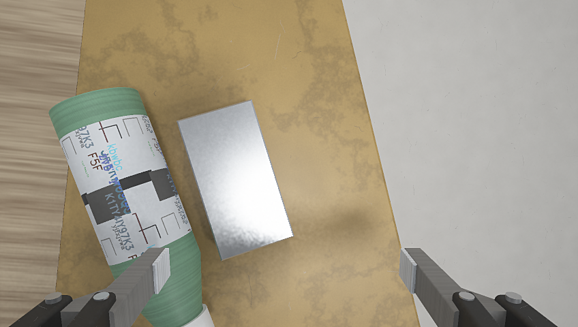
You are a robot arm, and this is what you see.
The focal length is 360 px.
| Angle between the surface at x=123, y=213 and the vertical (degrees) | 88 |
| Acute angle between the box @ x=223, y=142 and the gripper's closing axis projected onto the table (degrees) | 72 |
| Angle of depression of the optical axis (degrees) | 84 |
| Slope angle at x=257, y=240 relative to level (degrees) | 0 |
